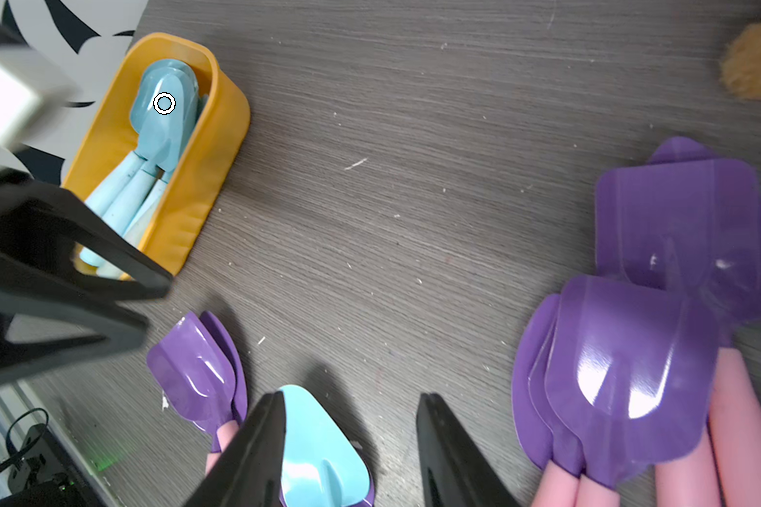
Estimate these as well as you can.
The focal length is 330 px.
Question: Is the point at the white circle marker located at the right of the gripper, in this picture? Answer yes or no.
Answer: No.

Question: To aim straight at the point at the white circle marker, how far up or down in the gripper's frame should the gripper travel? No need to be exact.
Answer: Up: 38 mm.

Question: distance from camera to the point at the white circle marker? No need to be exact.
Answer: Around 342 mm.

